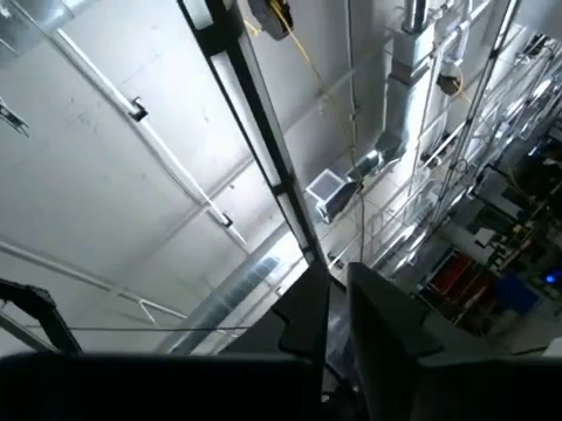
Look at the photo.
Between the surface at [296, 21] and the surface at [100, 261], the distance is 227 centimetres.
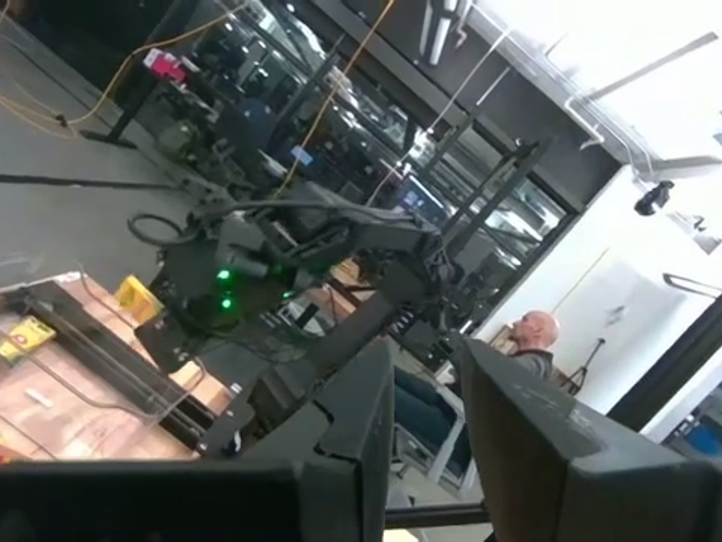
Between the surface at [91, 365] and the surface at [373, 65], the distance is 418 centimetres.
